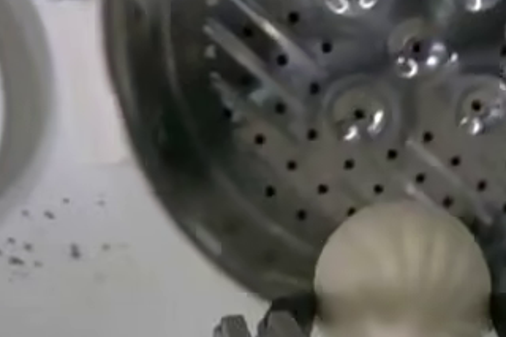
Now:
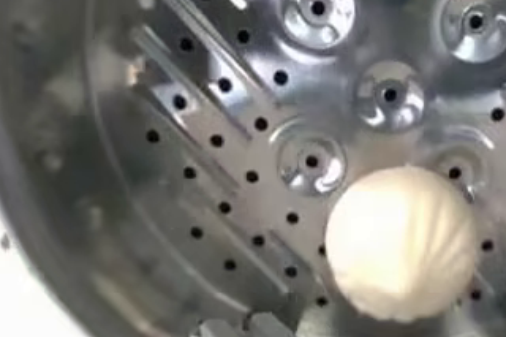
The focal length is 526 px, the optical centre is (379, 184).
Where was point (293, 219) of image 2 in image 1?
[349, 165]
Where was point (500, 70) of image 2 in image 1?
[502, 14]
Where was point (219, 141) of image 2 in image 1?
[281, 108]
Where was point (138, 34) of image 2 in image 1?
[208, 27]
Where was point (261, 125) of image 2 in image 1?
[314, 90]
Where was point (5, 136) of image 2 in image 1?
[137, 114]
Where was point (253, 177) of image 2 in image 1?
[313, 135]
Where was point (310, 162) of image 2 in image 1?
[358, 114]
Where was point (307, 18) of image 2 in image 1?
out of view
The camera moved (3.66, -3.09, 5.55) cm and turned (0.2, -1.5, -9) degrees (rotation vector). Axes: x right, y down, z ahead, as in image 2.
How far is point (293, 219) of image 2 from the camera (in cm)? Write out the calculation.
Same point in image 1: (349, 165)
Lens distortion: small
Corrected for the turn = (349, 165) rotated by (-0.2, 1.5, 9) degrees = (366, 163)
Shift in x = 366 − 293 = 73 px
Pixels from centre = 366 − 379 = -13 px
Depth = (focal length × move right − pixels from centre × move ahead) ÷ shift = (526 × 3.66 − (-13) × 5.55) ÷ 73 = (1925.16 − (-72.15)) ÷ 73 = 1997.31 ÷ 73 = 27.4 cm
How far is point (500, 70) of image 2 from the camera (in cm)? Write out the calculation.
Same point in image 1: (502, 14)
Lens distortion: small
Corrected for the turn = (502, 14) rotated by (-0.2, 1.5, 9) degrees = (542, 37)
Shift in x = 542 − 500 = 42 px
Pixels from centre = 542 − 379 = 163 px
Depth = (focal length × move right − pixels from centre × move ahead) ÷ shift = (526 × 3.66 − 163 × 5.55) ÷ 42 = (1925.16 − 904.65) ÷ 42 = 1020.51 ÷ 42 = 24.3 cm
